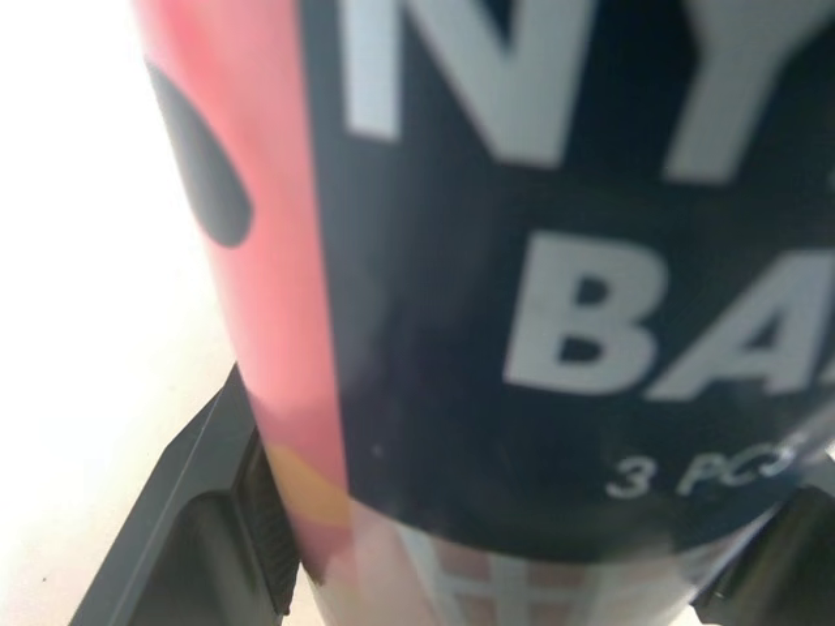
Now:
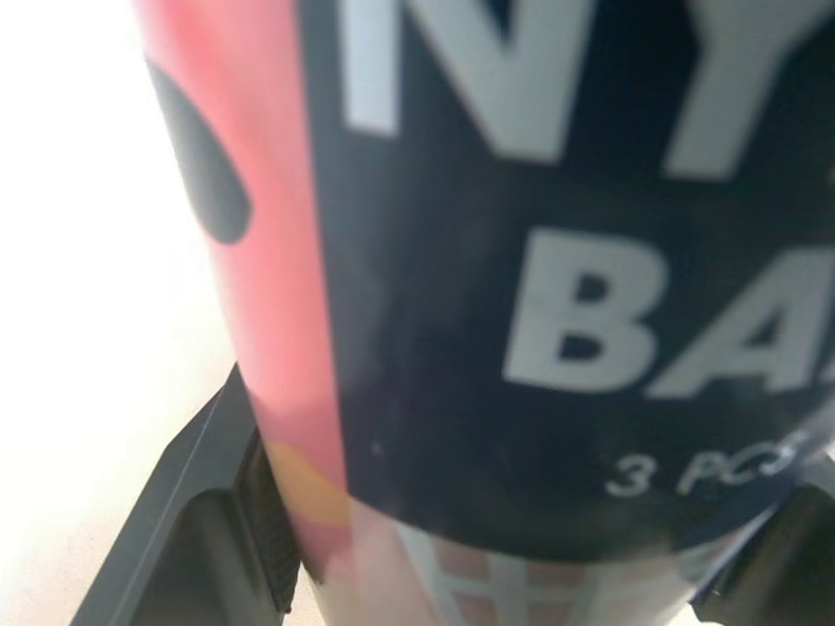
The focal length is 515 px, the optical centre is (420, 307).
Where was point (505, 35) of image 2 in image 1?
moved
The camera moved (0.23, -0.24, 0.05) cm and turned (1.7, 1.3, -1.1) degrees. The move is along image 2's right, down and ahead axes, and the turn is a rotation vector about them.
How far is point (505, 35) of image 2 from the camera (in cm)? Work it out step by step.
Same point in image 1: it moved, so can't triangulate
Depth by eye ~ 4.1 cm
